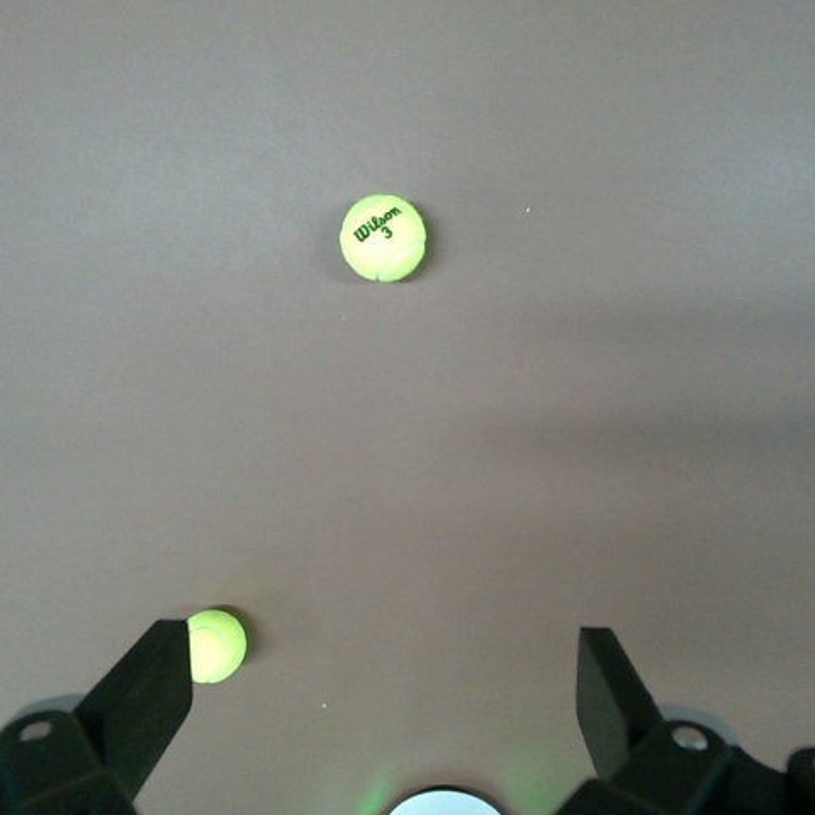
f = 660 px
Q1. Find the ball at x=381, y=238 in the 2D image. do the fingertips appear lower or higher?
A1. lower

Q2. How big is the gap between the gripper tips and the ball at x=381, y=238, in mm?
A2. 395 mm

